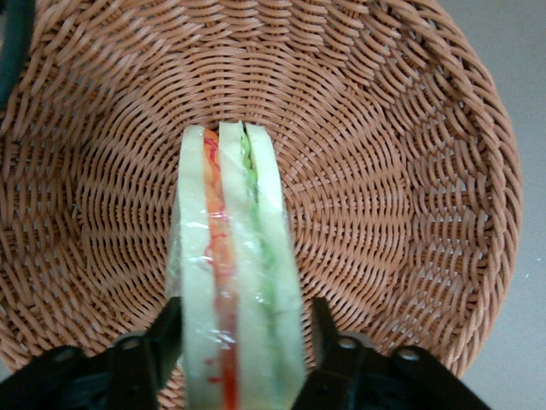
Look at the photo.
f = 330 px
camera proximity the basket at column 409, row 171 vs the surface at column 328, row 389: the surface at column 328, row 389
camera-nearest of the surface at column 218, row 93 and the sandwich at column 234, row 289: the sandwich at column 234, row 289
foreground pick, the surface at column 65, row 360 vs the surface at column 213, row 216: the surface at column 65, row 360
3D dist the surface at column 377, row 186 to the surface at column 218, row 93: 11.4 centimetres
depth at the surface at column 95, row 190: 21.0 centimetres
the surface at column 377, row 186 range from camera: 20.9 centimetres
